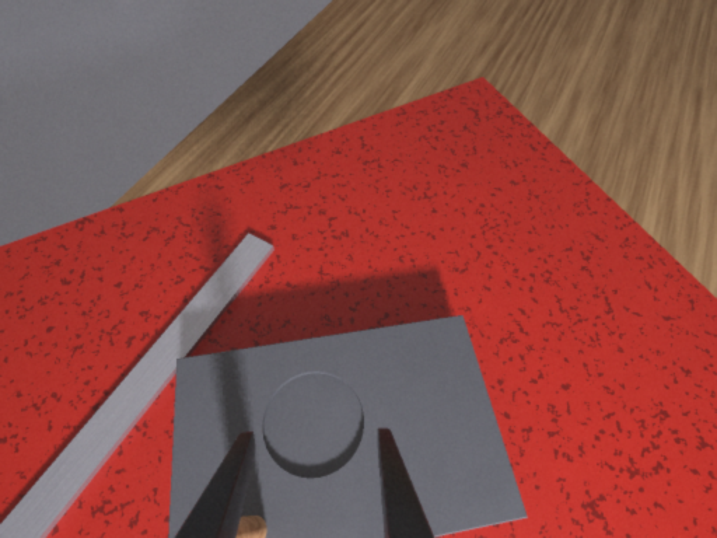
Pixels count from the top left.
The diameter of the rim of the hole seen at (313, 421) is 5 cm.
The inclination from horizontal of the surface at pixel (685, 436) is 0°.
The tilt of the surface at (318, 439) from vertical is 90°.
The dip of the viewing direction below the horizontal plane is 60°.
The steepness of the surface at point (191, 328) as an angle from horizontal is 0°.
